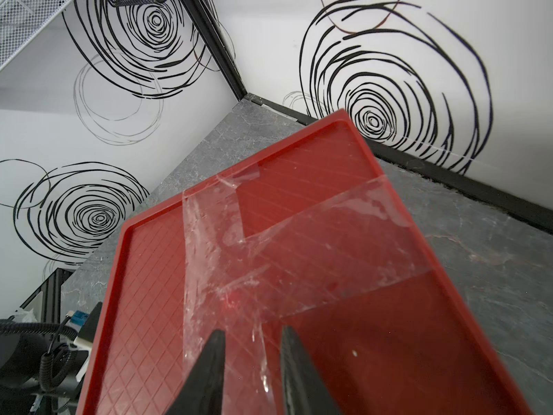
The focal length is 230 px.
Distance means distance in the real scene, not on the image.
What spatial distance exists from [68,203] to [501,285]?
844mm

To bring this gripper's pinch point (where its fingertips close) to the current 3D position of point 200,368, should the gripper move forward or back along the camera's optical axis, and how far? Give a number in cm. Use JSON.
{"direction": "back", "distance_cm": 2.5}

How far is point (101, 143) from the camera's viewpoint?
1.801 feet

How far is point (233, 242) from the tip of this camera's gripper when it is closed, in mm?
56

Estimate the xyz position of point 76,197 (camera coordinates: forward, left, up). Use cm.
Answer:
(56.7, 53.7, 2.5)

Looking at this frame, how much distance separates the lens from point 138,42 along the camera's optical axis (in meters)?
0.506

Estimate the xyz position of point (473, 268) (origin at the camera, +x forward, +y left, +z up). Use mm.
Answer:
(284, -216, -63)

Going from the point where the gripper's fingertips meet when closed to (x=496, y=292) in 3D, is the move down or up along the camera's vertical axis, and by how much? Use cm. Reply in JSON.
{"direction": "down", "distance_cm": 3.2}

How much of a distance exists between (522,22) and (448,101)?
9.2cm

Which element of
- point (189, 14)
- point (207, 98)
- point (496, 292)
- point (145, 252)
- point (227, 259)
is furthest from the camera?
point (207, 98)

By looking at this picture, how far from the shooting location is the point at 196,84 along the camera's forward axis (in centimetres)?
62.7

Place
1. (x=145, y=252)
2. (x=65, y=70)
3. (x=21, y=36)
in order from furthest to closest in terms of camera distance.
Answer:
(x=65, y=70)
(x=21, y=36)
(x=145, y=252)

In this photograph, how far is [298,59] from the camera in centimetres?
44.8

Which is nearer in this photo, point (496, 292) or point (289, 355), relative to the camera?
point (289, 355)

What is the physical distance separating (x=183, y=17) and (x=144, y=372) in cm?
68.1

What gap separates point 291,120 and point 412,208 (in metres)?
0.304

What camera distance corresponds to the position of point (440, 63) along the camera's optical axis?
0.943 ft

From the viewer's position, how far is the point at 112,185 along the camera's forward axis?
60.8cm

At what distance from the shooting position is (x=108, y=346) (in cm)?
13.9

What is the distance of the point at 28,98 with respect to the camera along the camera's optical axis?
43.1cm

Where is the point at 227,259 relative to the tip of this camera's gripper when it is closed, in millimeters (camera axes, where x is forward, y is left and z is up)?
(39, 20, 22)

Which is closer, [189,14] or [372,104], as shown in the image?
[372,104]

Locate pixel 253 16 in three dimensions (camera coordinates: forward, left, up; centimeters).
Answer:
(45.2, 4.7, 35.0)

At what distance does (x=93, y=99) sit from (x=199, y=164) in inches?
10.93

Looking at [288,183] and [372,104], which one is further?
[372,104]

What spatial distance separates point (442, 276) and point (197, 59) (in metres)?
0.696

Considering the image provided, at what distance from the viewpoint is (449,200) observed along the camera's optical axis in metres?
0.328
